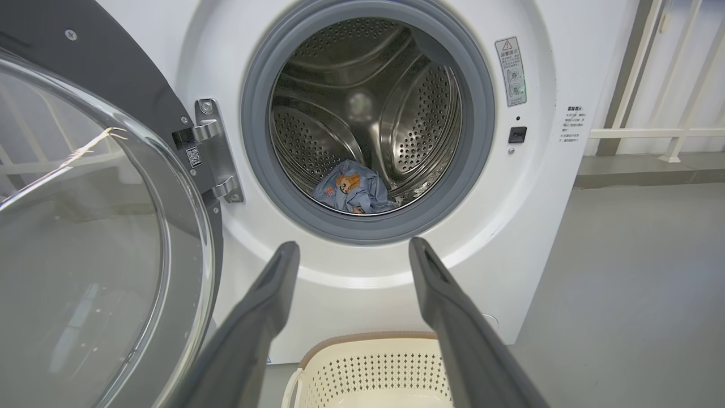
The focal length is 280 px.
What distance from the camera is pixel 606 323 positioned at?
57.8 cm

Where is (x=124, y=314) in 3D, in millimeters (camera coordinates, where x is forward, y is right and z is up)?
(218, -193, -96)

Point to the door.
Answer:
(85, 227)

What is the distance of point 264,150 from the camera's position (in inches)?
13.43

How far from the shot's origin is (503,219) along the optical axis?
395 mm

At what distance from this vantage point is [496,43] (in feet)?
0.978

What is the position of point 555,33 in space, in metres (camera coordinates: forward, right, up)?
(0.283, 0.206, 0.174)

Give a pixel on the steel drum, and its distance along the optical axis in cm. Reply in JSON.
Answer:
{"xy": [361, 107], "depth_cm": 63.5}

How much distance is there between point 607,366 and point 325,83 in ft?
2.569

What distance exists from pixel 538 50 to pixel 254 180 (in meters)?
0.368

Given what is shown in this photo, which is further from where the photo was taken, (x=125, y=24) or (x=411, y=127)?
(x=411, y=127)

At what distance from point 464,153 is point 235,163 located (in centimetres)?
29.5

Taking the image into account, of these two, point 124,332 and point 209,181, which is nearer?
point 124,332

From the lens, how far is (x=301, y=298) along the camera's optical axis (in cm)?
44.1

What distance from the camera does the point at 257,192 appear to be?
36.7 centimetres

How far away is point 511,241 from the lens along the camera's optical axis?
1.337 feet

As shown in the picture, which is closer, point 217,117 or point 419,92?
point 217,117

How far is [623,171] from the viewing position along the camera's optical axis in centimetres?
117.3

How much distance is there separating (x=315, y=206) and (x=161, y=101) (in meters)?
0.233
